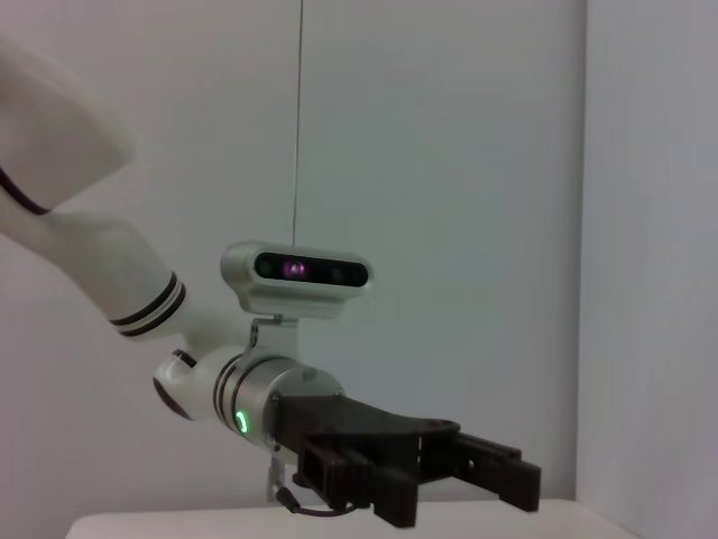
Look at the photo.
Input: Tell me whether the surface at x=166, y=485 is closer to the camera than the surface at x=508, y=304. Return JSON.
Output: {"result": true}
Input: How far away from the viewer does the surface at x=83, y=394 sit in mm? Return JSON.
Output: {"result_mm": 642}
Input: depth of the surface at x=517, y=228
[mm] Return JSON.
Output: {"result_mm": 775}
Input: Can you tell how far the surface at x=537, y=91 is from the camera in mm? Return JSON.
Output: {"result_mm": 782}
Input: If I drew a straight line from the surface at x=173, y=442 to the surface at x=537, y=91, how long would it be in mm? Return JSON.
Output: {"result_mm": 547}
